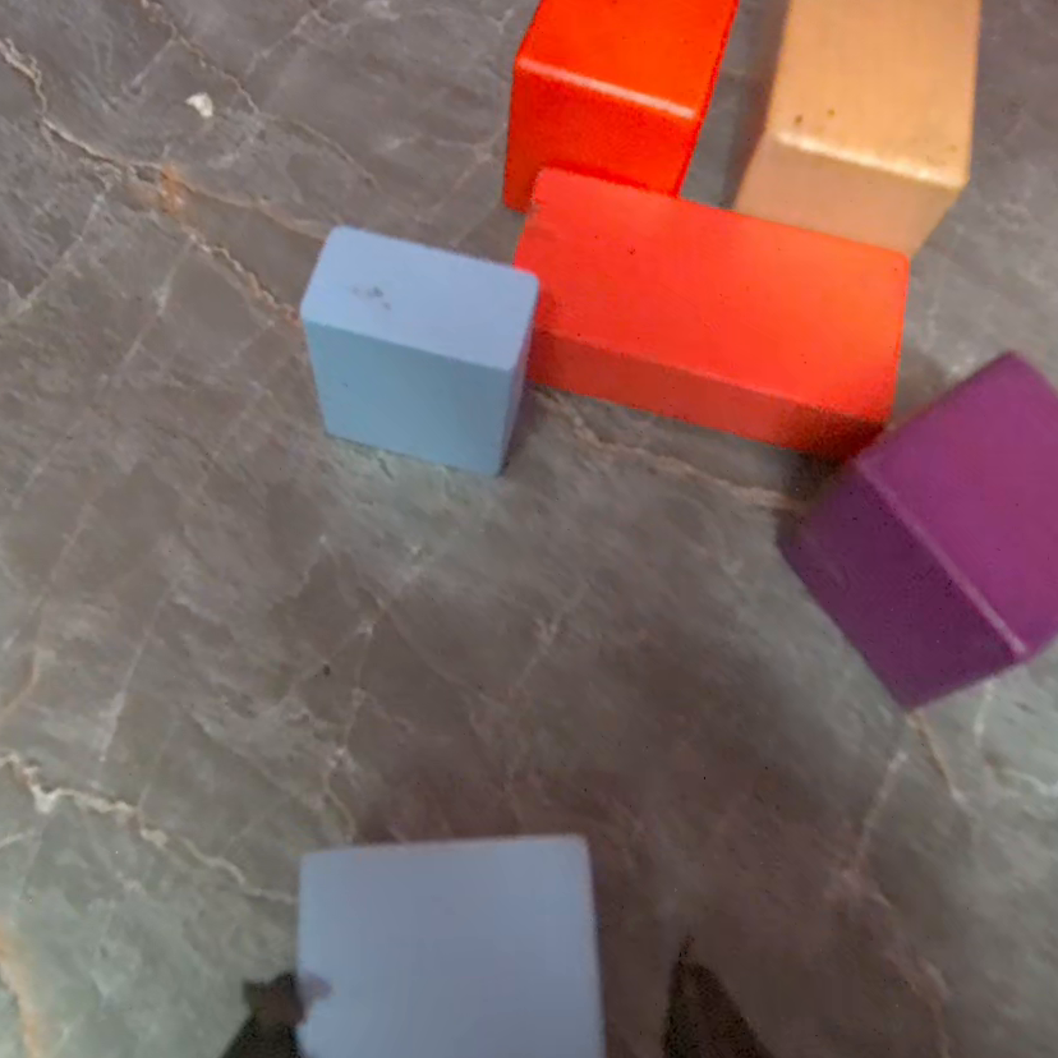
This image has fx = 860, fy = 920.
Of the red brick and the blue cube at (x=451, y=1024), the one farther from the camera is the red brick.
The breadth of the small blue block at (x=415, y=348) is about 2.9 cm.
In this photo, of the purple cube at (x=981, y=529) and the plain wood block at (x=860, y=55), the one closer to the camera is the purple cube.
